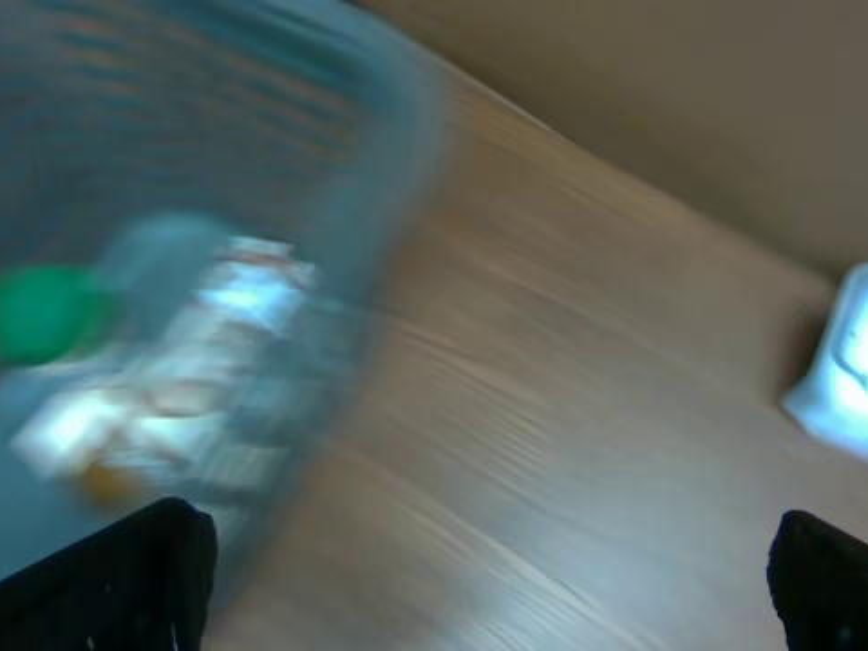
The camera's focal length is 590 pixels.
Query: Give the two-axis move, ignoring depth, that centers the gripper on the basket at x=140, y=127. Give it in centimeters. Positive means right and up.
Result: [-24.5, 1.8]
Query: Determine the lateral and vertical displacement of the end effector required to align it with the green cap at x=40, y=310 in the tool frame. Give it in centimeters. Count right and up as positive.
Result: [-29.1, -8.3]
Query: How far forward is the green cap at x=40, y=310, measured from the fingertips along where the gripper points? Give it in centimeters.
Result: 27.1
